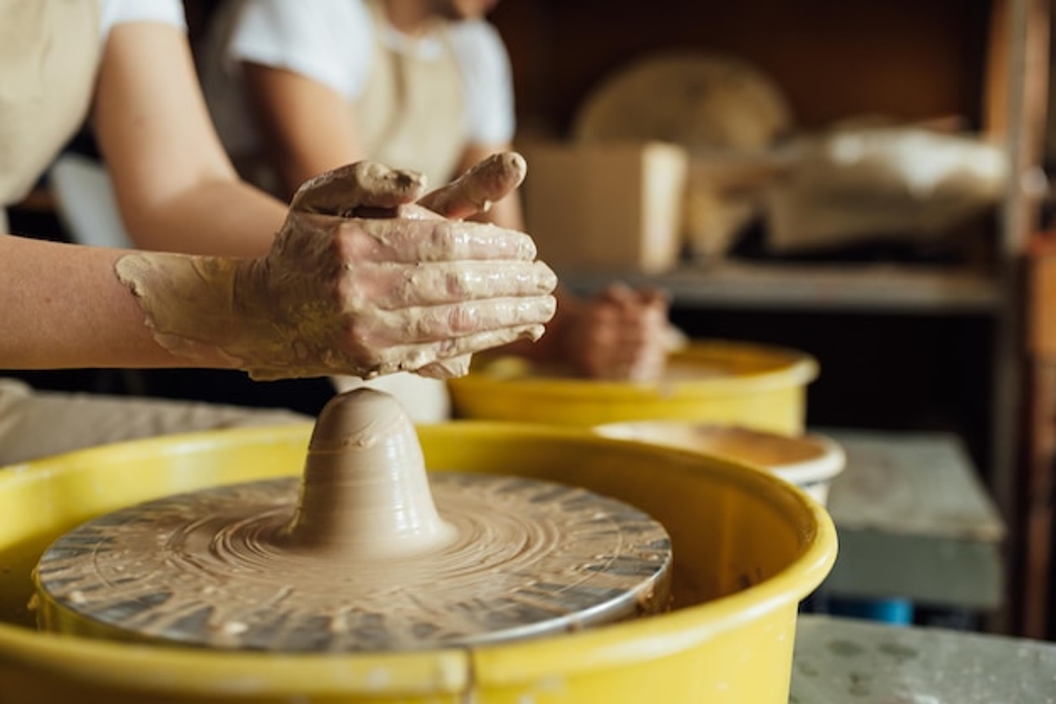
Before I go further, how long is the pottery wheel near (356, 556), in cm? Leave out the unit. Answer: 30.5
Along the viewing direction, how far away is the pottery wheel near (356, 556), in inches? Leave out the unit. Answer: 29.5
